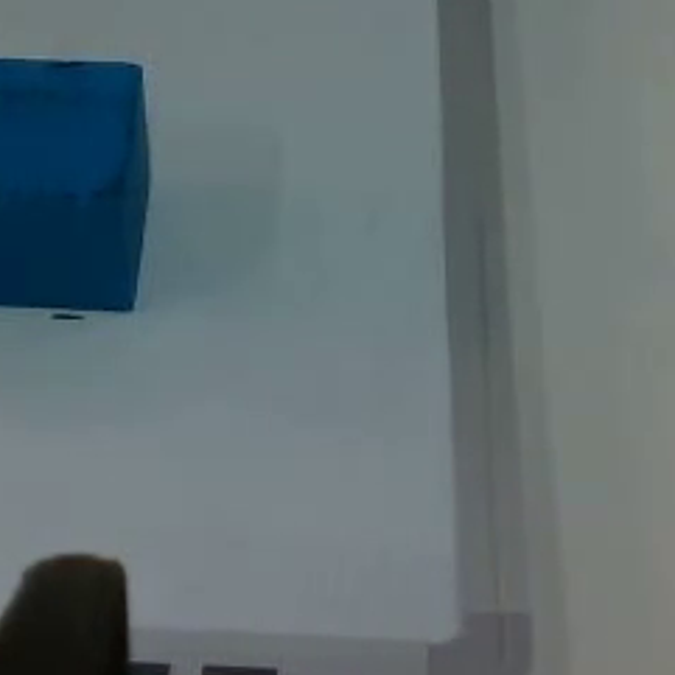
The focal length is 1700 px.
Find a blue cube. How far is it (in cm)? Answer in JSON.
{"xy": [40, 197], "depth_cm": 43.8}
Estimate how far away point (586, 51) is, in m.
0.54
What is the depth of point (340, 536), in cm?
43.0
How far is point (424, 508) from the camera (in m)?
0.43
